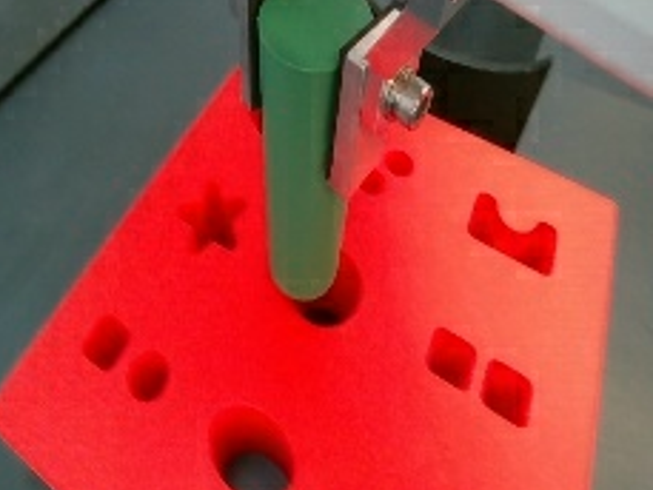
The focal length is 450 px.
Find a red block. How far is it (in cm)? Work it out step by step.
Position in the image: (437, 411)
Opposite edges: (57, 310), (599, 366)
Size in pixels = √((599 − 57)² + (366 − 310)²) = 545 px
Actual size ≈ 24.7 cm
Depth = focal length × actual size ÷ size in pixels = 450 × 24.7 ÷ 545 = 20.4 cm
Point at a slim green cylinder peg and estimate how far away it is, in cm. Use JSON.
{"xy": [303, 27], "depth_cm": 12.4}
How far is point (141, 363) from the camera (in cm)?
20.2
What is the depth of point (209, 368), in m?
0.20
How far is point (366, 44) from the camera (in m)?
0.11
